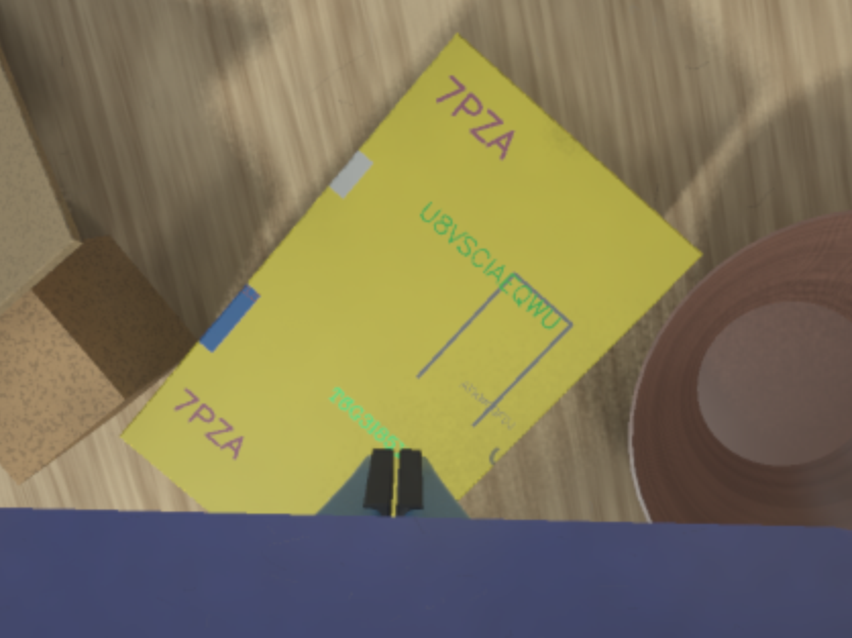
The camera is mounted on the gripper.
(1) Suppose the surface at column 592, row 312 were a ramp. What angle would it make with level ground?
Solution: ~0 degrees
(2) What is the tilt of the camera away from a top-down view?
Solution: ~14 degrees
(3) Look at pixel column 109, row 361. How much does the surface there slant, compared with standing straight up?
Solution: ~1 degree
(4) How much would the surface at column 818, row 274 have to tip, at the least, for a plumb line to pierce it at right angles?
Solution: ~50 degrees
